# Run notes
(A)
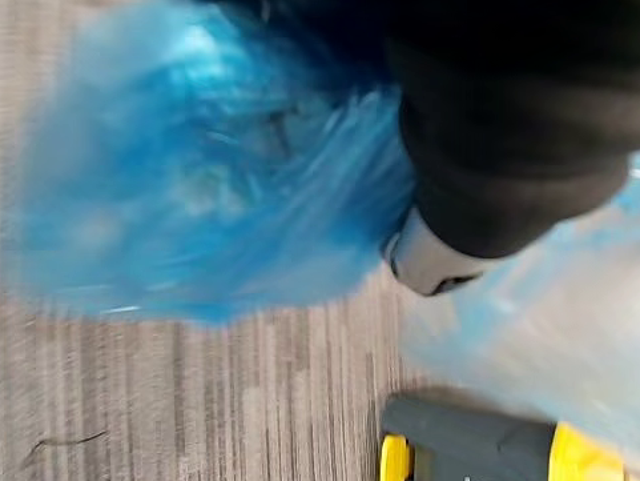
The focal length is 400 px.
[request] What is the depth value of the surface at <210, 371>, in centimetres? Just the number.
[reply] 65.7
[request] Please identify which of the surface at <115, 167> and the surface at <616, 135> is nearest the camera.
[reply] surface at <616, 135>
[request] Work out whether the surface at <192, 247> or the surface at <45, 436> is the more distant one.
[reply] surface at <45, 436>
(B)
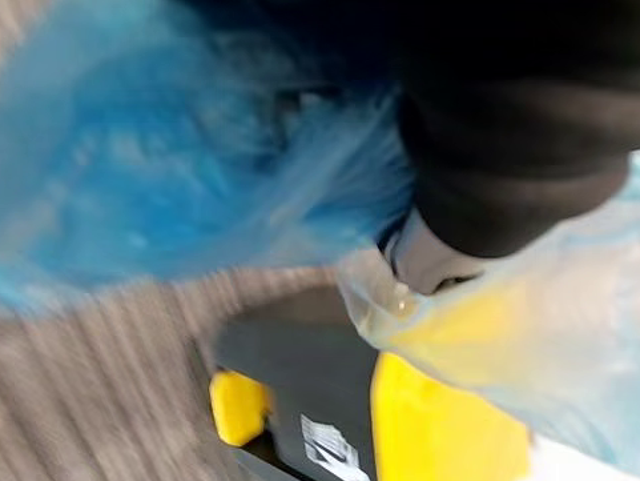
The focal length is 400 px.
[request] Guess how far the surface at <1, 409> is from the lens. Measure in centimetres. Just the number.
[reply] 53.2
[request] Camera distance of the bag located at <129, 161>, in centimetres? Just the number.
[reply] 9.7
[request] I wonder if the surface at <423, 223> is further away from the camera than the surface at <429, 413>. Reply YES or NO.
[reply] NO
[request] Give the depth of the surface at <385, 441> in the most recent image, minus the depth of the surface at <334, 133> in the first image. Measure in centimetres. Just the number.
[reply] 30.1
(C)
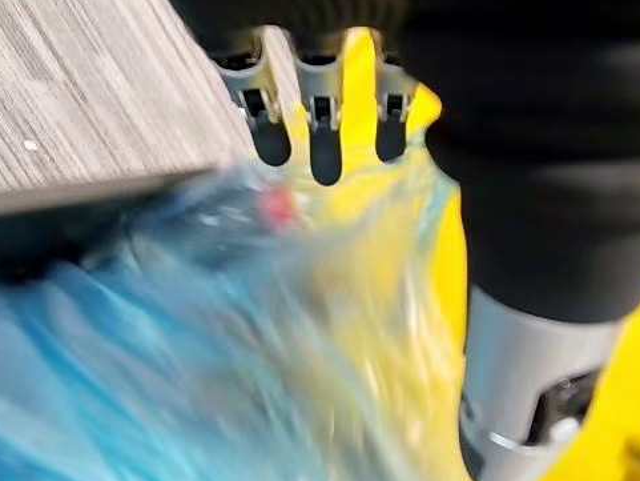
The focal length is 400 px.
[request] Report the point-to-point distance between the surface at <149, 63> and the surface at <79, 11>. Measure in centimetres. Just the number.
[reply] 12.8
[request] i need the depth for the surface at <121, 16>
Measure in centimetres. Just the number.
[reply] 82.0
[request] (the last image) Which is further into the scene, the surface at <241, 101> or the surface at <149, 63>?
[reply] surface at <149, 63>
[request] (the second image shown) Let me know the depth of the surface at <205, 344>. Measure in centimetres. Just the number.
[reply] 71.7
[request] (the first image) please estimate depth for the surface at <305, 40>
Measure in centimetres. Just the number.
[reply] 7.5
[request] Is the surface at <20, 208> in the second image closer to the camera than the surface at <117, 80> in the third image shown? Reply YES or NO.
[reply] YES
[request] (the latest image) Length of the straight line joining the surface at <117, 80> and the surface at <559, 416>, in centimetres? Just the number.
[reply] 86.2
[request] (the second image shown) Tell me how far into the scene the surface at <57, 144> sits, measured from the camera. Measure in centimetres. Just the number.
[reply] 9.7
